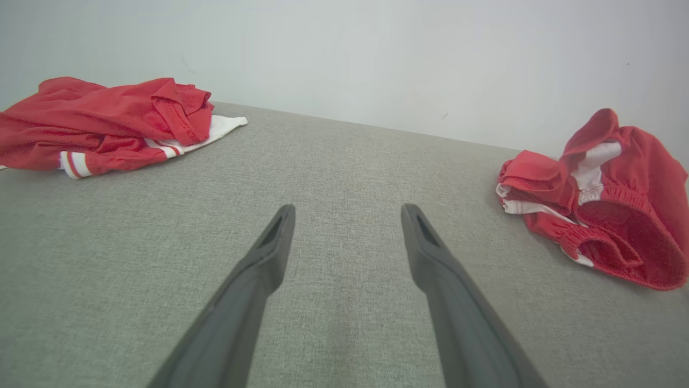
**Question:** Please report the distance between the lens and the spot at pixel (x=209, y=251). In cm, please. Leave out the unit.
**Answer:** 19

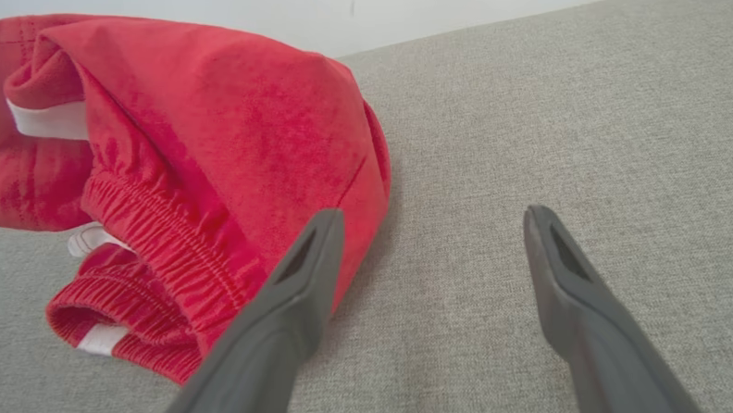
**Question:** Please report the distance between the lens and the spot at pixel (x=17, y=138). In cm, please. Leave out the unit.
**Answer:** 22

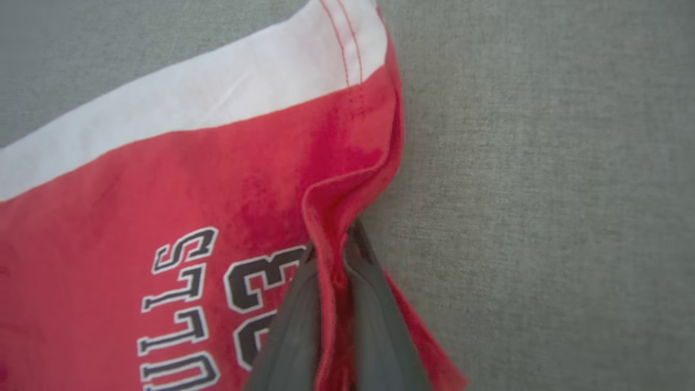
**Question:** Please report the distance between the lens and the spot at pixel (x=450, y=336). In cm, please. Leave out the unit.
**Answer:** 9

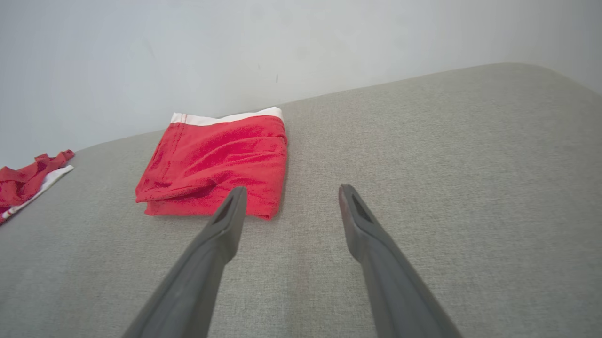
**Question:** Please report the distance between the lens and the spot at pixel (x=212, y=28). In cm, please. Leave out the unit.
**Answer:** 48

